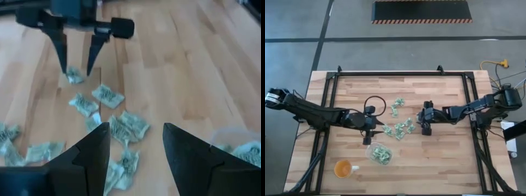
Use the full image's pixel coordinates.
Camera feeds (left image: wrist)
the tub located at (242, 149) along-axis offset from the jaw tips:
3.0in
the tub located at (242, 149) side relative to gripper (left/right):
Right
